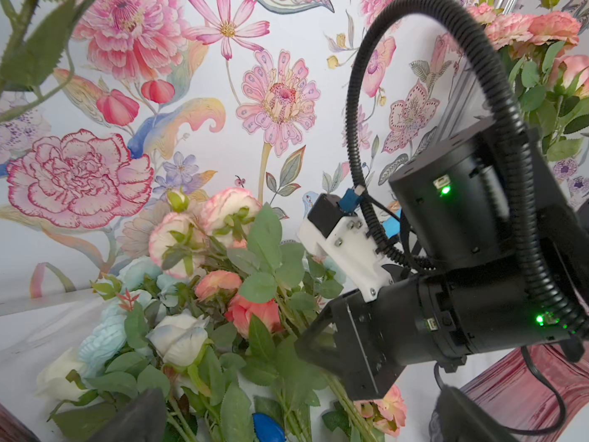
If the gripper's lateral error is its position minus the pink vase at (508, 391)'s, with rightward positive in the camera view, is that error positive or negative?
negative
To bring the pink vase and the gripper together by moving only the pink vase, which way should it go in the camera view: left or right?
left
